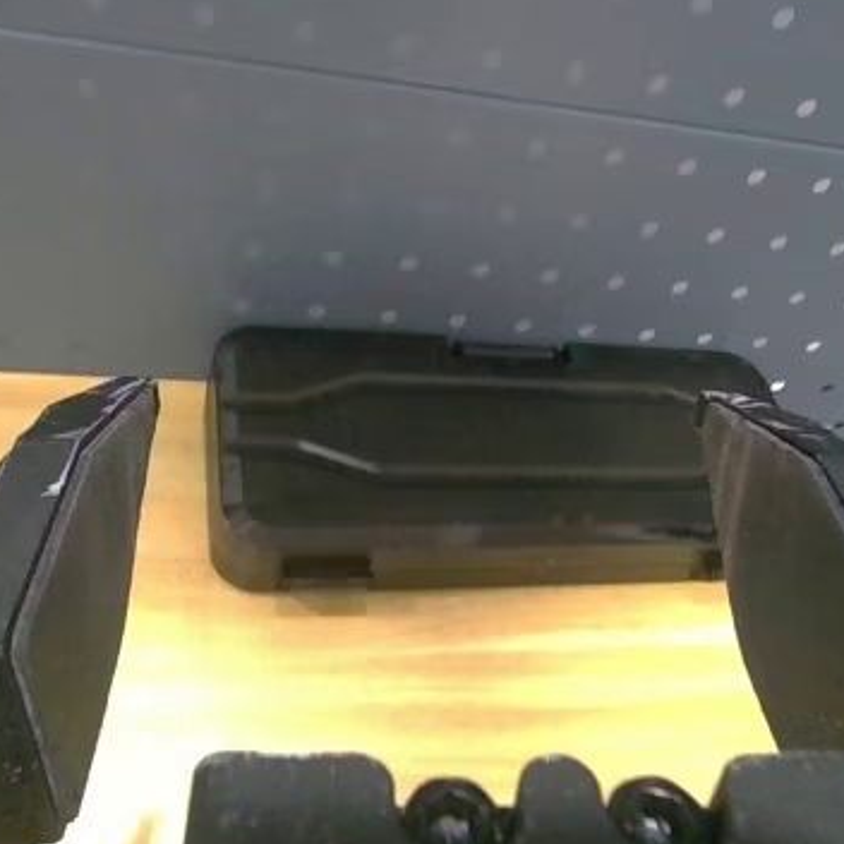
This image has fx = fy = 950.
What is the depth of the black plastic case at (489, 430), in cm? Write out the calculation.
Real size ≈ 7.7 cm
Opposite edges: (489, 344), (489, 583)
Size in the image = 583 - 344 = 239 px
Distance from the camera = focal length · real size / size in the image = 950 · 7.7 / 239 = 30.6 cm
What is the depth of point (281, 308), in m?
0.303
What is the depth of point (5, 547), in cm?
8.3
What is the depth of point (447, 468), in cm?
27.7
